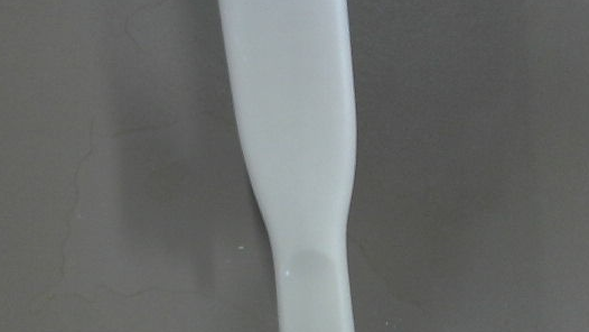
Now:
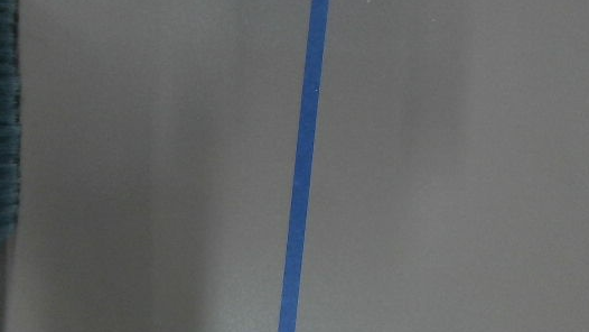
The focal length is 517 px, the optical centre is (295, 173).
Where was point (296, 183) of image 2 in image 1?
out of view
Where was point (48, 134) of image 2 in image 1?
[362, 15]
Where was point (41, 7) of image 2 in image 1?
out of view
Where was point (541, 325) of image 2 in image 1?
out of view
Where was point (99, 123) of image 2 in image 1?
out of view
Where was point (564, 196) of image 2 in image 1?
out of view
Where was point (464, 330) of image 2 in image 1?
out of view
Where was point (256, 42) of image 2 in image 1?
out of view
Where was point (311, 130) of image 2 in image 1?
out of view
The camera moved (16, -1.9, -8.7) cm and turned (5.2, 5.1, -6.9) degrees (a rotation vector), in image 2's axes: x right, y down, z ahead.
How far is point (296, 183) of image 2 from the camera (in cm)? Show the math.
Same point in image 1: out of view, so can't triangulate
Estimated depth ≈ 31.1 cm
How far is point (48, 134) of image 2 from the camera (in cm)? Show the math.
Same point in image 1: (362, 15)
Lens distortion: small
Corrected for the turn = (362, 15) rotated by (-5.2, -5.1, 6.9) degrees = (330, 72)
Disparity in x = 330 − 48 = 282 px
Pixels from centre = 330 − 295 = 35 px
Depth = (focal length × move right − pixels from centre × move ahead) / disparity = (517 × 16 − 35 × (-8.7)) / 282 = (8272 − (-304.5)) / 282 = 8576.5 / 282 = 30.4 cm
